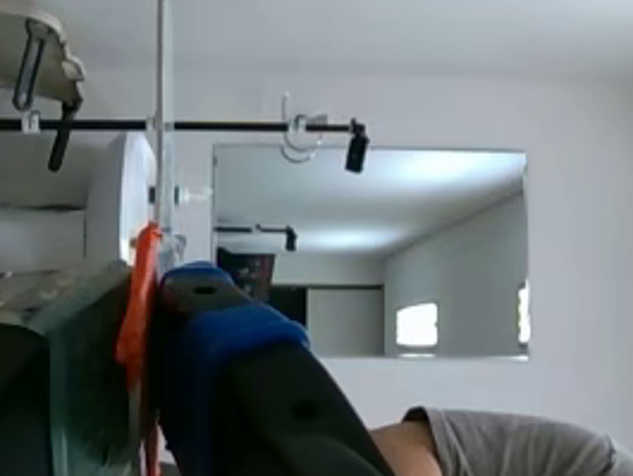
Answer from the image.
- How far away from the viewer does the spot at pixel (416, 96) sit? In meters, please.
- 2.561 m.
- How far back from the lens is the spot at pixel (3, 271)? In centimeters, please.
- The depth is 220.1 cm.
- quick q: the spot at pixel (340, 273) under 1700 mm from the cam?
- No.
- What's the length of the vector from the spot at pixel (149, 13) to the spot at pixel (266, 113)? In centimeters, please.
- Just about 50.0 cm.
